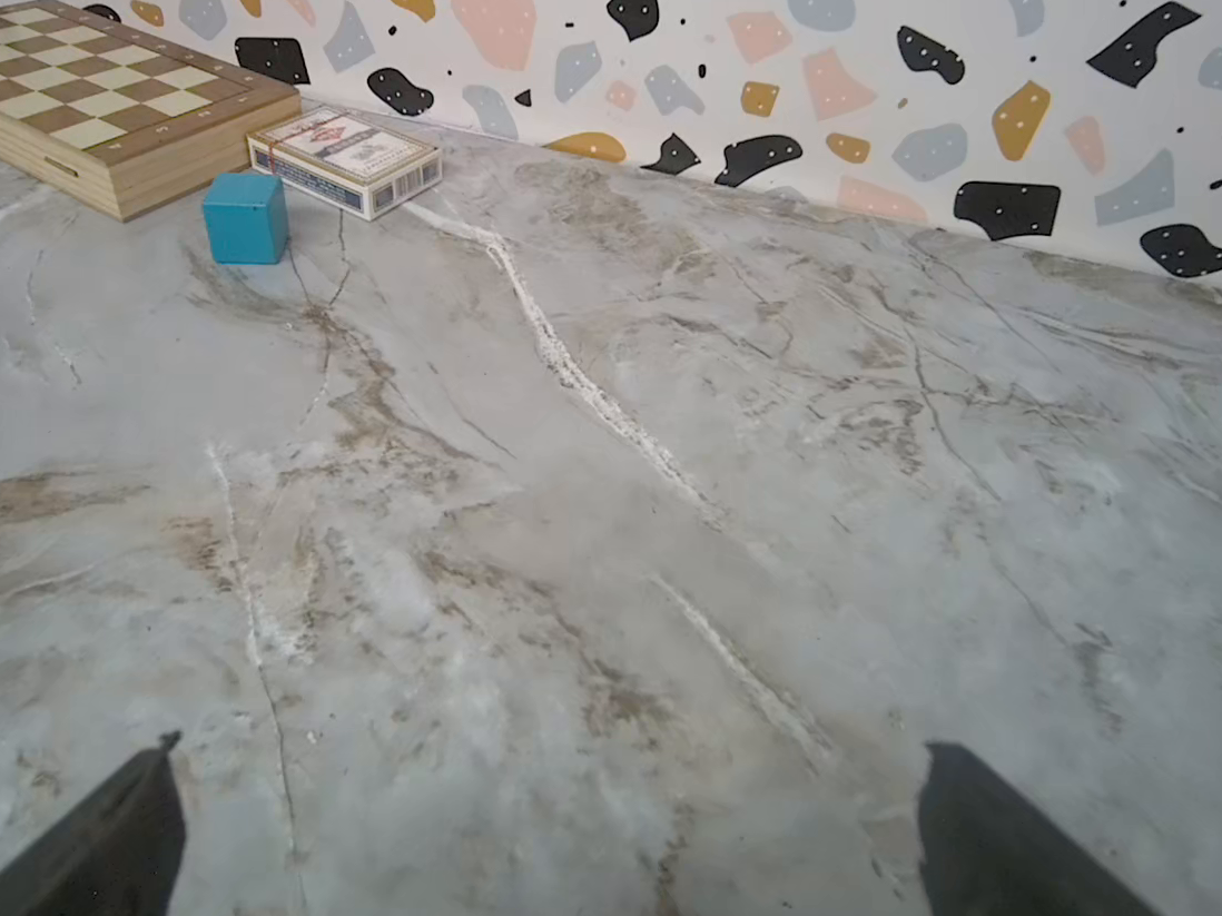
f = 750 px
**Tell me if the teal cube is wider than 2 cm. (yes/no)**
Yes.

